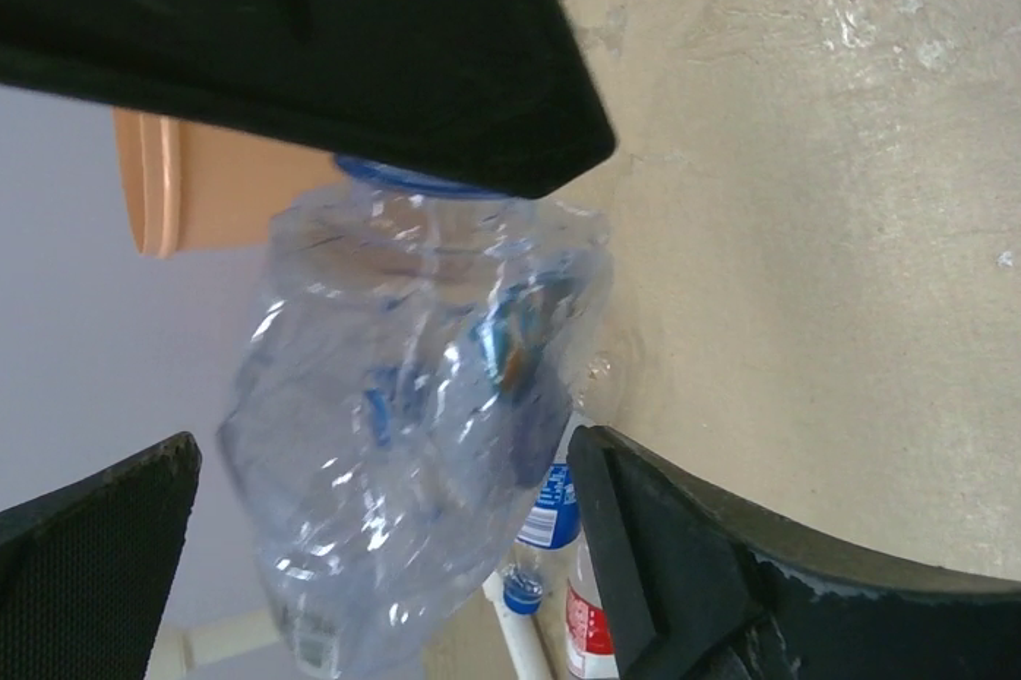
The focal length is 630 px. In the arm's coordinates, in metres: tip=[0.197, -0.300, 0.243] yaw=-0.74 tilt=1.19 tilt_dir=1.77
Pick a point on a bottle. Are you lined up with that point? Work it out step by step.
Bottle: at (590, 644)
Going straight down, the gripper lands at: (925, 331)
Offset right in the image ≈ -0.101 m
Offset up in the image ≈ -0.204 m
Image right, in the arm's axes = (cos(yaw), sin(yaw)) = (cos(-0.74), sin(-0.74)) = (0.738, -0.674)
Image up, in the arm's axes = (-sin(yaw), cos(yaw)) = (0.674, 0.738)
Move = offset right × image right + offset up × image up = -0.101 × (0.738, -0.674) + (-0.204) × (0.674, 0.738) = (-0.212, -0.082) m
Target = tip + move = (0.197, -0.300) + (-0.212, -0.082) = (-0.015, -0.382) m
Length of the move = √((-0.212)² + (-0.082)²) = 0.227 m
Lined up (within 0.02 m)? 0.227 ≥ 0.02, so no
